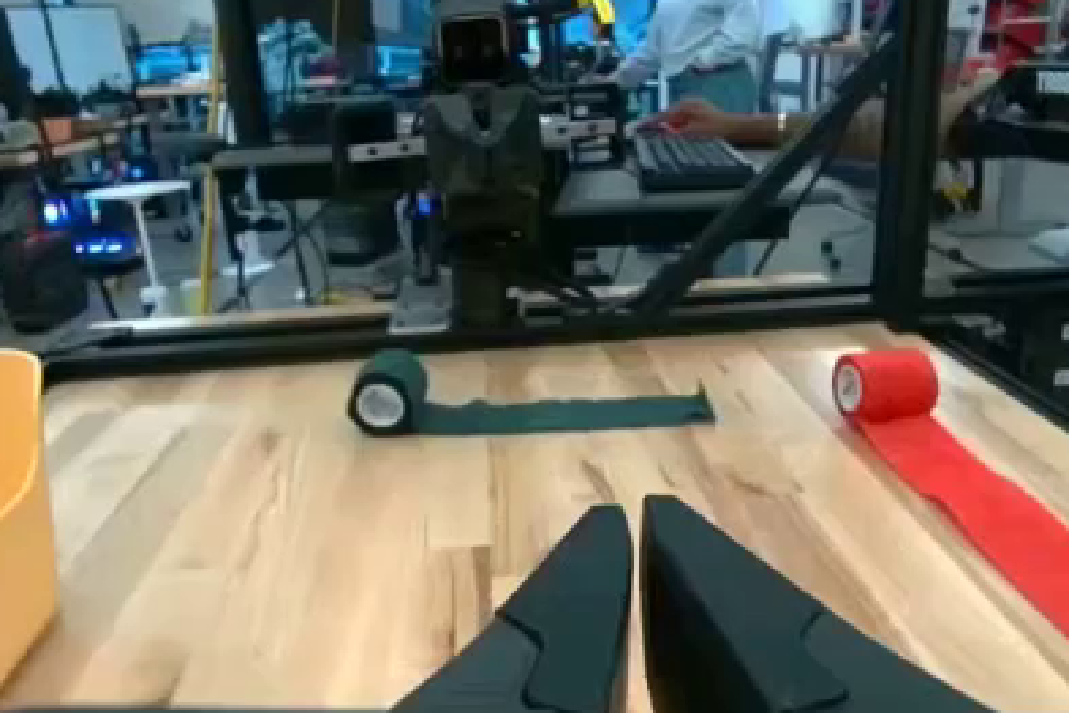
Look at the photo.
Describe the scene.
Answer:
A gripper with dark fingers points over a light wooden tabletop holding two partly unrolled rolls, one dark green and one red, with part of a yellow-orange container at the left edge. Behind the table's black frame is a busy workspace with robotic equipment, a keyboard and people.
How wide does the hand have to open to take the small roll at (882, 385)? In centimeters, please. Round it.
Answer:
4
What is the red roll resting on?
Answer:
The wooden tabletop
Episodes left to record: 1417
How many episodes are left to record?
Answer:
There are 1417 episodes left to record.
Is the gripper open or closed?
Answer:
Closed, or nearly so
